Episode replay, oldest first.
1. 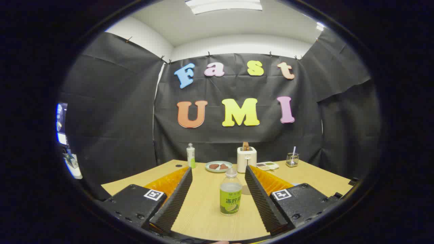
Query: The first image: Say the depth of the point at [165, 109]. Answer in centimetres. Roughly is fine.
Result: 98
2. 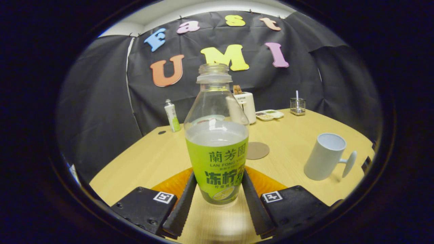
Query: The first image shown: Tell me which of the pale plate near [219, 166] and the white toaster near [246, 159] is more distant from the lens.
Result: pale plate
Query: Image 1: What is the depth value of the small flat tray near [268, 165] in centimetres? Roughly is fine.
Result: 68
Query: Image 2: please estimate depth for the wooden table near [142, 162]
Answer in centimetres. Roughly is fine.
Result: 29
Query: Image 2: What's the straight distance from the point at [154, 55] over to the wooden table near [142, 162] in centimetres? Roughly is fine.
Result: 96
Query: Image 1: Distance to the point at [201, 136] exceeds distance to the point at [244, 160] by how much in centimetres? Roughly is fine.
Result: 34
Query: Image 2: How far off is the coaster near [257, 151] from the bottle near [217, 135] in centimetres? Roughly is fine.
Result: 25
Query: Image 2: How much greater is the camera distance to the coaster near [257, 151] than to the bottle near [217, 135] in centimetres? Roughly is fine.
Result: 21
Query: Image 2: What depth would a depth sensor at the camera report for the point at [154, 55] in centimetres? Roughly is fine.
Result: 61
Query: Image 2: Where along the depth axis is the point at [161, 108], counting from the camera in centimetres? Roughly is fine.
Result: 76
